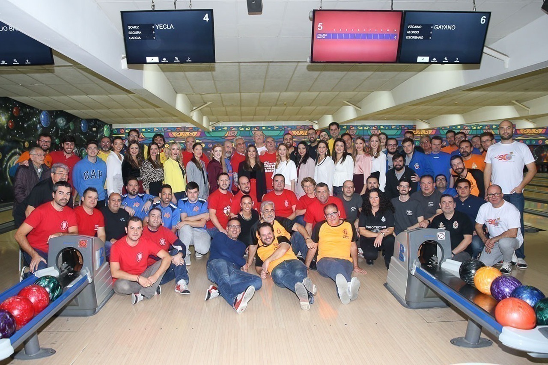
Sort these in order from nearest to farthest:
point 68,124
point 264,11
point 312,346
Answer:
point 312,346, point 264,11, point 68,124

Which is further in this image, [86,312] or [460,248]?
[460,248]

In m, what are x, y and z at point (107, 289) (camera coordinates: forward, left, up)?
(2.67, 1.25, -0.80)

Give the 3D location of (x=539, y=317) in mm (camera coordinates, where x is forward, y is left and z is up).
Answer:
(1652, -1228, -626)

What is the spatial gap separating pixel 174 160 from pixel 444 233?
276 centimetres

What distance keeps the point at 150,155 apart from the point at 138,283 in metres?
1.71

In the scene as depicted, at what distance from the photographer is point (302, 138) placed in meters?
10.4

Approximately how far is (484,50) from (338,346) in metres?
3.30

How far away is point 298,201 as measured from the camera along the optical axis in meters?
3.67

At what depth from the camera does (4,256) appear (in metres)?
3.87

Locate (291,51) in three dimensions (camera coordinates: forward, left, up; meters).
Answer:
(3.99, -0.19, 1.47)

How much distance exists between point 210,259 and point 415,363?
1.68m

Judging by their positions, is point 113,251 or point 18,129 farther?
point 18,129

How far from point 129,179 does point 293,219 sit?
167 centimetres

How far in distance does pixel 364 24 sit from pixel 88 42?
84.1 inches

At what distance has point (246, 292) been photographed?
2.46 meters

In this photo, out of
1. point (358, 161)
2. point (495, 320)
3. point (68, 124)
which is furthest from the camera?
point (68, 124)

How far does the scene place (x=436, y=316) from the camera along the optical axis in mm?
2402

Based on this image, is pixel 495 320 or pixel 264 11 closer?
pixel 495 320

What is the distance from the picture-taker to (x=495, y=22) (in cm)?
322

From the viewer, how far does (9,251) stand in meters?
4.07

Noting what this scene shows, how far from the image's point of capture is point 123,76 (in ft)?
11.9

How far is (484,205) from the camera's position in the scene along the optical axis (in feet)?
10.3
